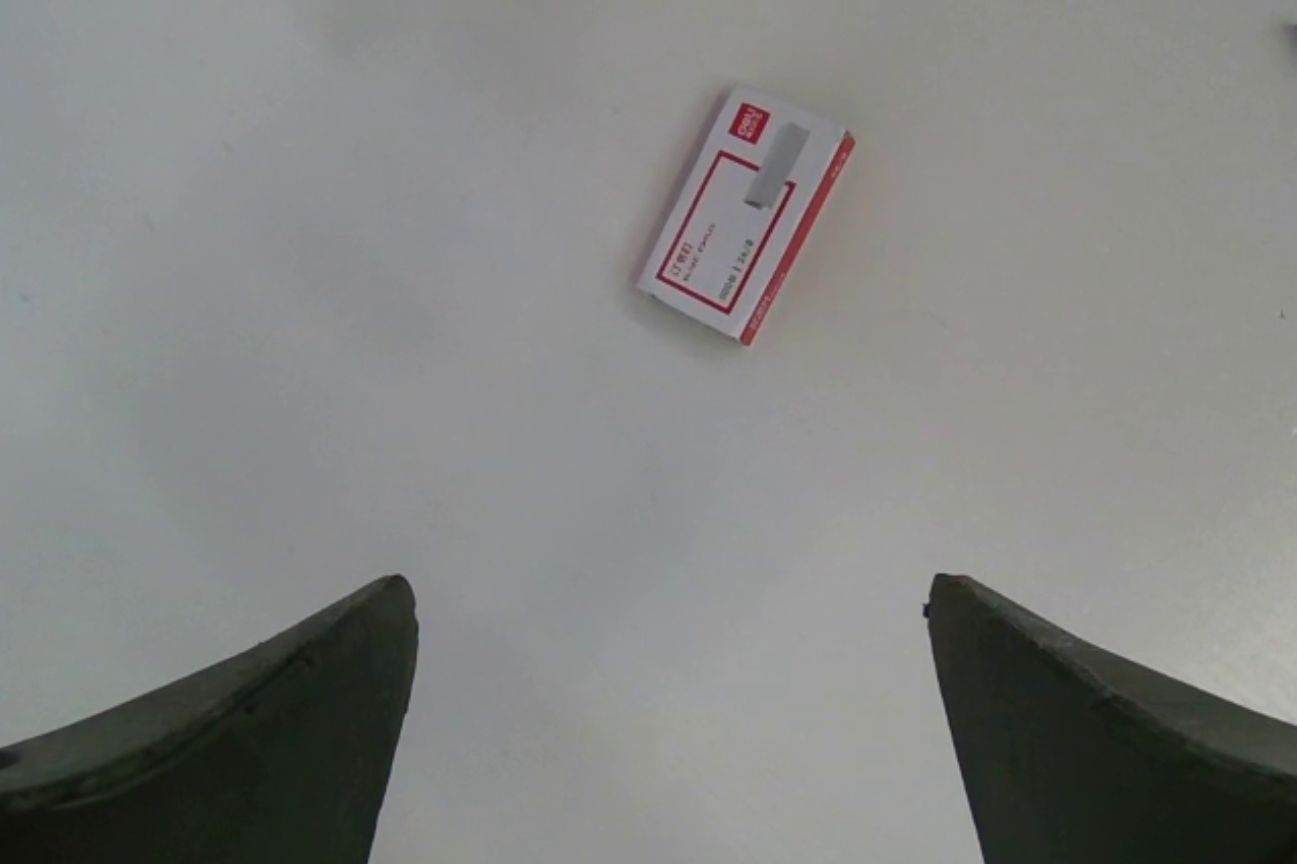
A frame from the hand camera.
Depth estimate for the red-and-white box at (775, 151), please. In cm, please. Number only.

26.0

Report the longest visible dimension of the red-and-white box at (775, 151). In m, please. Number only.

0.068

